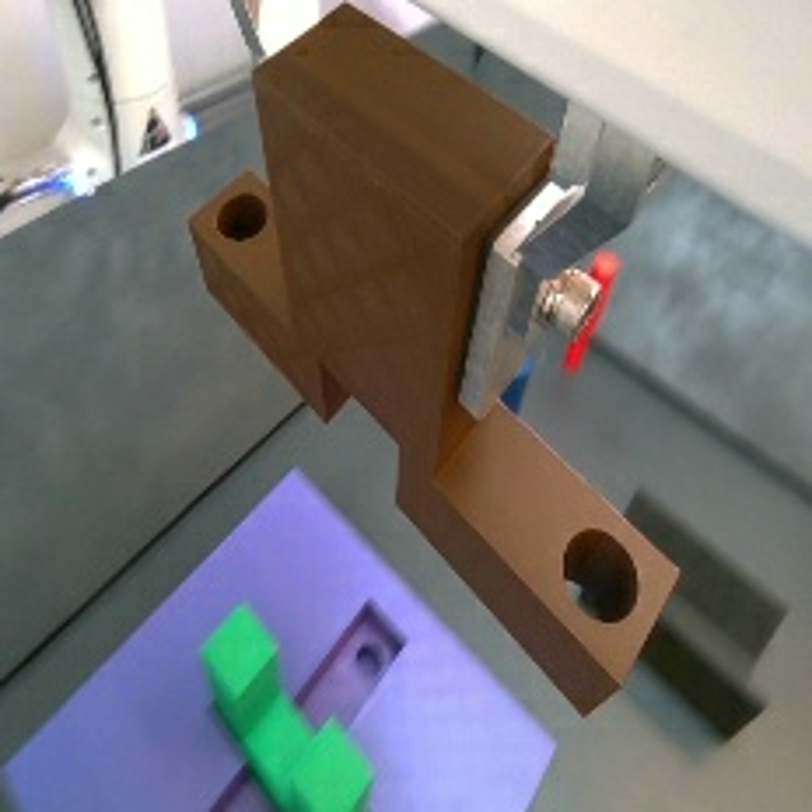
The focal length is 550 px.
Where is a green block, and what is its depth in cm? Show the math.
Location: (330, 782)
Edges: (292, 777), (368, 785)
Size in the image = √((368 - 292)² + (785 - 777)²) = 76 px
Actual size ≈ 3.7 cm
Depth = focal length · actual size / size in the image = 550 · 3.7 / 76 = 26.8 cm
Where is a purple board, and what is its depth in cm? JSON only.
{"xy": [138, 750], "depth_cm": 31.7}
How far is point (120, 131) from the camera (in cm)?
57.8
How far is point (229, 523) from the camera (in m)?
0.467
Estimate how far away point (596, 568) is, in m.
0.170
